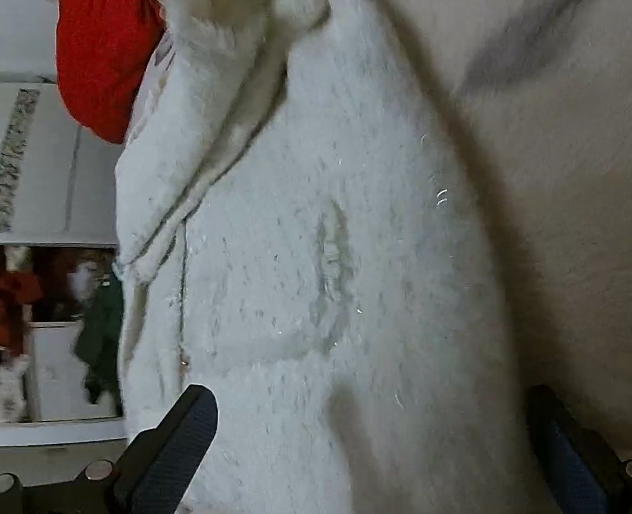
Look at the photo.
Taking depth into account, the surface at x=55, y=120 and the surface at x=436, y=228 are 82.8 inches apart.
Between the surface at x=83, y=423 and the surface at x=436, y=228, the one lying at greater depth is the surface at x=83, y=423.
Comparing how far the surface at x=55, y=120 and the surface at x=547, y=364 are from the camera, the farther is the surface at x=55, y=120.
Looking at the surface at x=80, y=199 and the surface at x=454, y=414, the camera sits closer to the surface at x=454, y=414.
